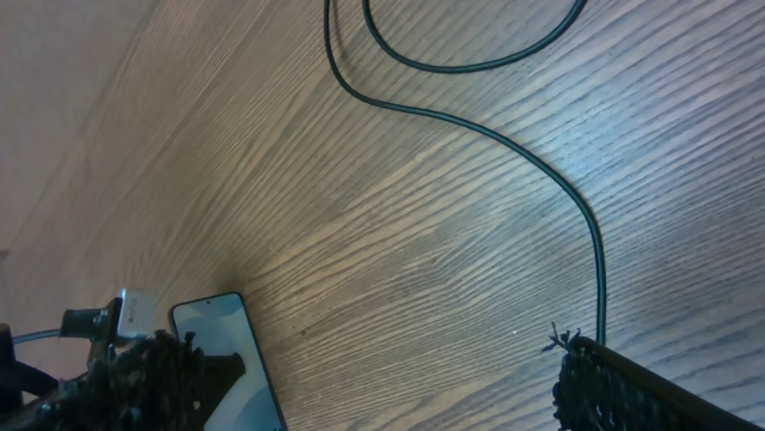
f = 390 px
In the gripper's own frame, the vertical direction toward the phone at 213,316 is down.
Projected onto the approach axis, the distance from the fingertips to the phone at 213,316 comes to 23 cm.
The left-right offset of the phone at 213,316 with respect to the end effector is 16 cm left.
